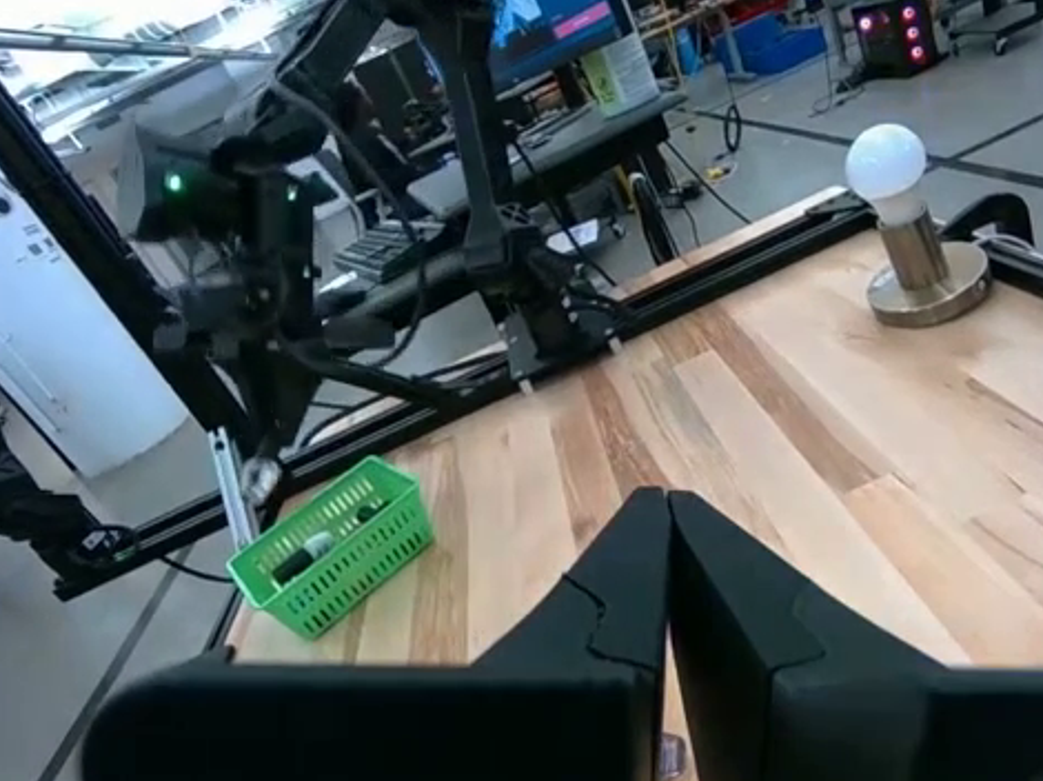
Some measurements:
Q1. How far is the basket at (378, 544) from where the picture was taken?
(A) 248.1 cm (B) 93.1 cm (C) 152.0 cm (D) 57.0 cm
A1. (D) 57.0 cm

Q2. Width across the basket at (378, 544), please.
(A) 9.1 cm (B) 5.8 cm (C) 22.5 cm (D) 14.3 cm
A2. (D) 14.3 cm

